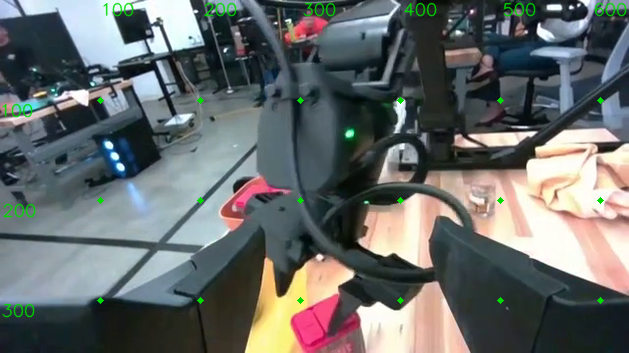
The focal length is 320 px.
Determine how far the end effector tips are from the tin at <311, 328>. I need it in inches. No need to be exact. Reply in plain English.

Around 10 inches to the tin at <311, 328>.

